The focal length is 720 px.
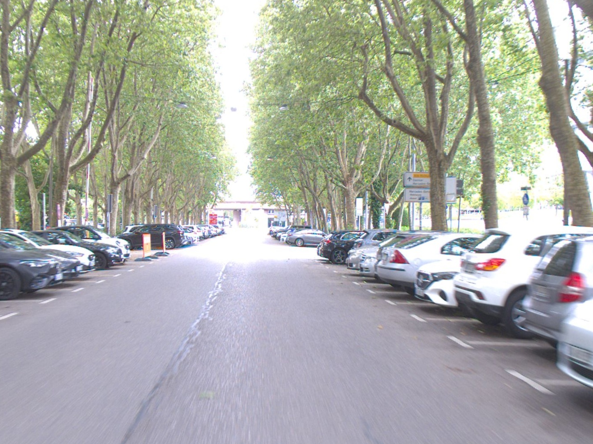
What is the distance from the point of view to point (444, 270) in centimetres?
1327

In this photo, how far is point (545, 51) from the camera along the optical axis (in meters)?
17.6

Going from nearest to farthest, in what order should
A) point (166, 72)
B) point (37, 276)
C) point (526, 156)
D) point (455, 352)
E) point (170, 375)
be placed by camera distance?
point (170, 375) → point (455, 352) → point (37, 276) → point (166, 72) → point (526, 156)

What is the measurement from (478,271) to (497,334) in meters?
1.05

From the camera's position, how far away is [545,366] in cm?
816

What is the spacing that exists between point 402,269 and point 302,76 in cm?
1922

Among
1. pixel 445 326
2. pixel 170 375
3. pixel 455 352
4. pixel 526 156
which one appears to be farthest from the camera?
pixel 526 156

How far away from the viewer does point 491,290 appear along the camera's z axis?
34.8 feet

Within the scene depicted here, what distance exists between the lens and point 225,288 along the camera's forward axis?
1757 centimetres

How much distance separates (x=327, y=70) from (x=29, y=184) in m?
36.8

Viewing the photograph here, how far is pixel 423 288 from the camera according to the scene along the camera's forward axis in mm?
13786

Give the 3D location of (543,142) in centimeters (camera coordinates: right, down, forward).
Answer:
(1851, -566, 5464)

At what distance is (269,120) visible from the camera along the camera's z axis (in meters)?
64.5

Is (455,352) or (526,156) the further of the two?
(526,156)

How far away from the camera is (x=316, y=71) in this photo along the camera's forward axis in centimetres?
3340

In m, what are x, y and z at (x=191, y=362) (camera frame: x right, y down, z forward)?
(-1.13, 1.45, 7.72)

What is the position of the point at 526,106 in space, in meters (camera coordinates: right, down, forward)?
(16.44, -7.91, 52.21)

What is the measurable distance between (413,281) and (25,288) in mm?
8203

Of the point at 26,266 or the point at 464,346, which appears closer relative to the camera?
the point at 464,346

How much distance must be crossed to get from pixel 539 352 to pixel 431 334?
159 cm

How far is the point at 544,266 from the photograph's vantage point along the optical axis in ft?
30.5

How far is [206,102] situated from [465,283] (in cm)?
4261

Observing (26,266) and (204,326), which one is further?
(26,266)
